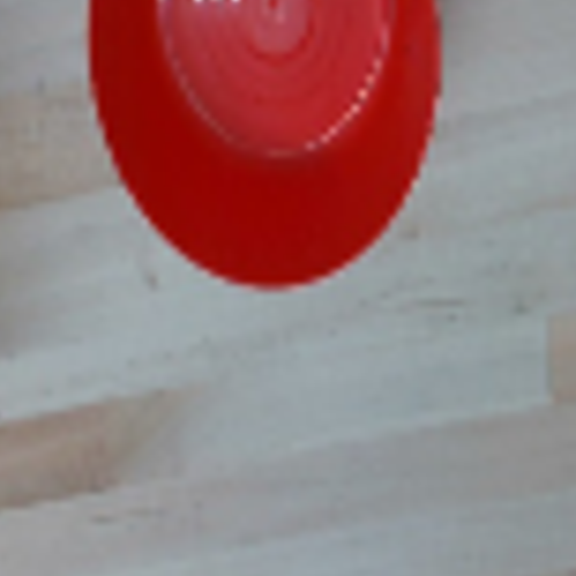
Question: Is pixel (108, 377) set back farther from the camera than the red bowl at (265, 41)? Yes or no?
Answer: yes

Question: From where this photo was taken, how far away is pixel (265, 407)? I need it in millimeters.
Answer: 399 millimeters

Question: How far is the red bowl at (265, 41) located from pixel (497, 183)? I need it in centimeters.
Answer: 9.9 centimeters

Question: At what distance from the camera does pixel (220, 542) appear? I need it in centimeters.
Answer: 42.7 centimeters

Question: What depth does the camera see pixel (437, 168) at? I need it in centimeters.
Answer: 35.5 centimeters

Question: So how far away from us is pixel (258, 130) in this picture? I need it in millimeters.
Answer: 350 millimeters

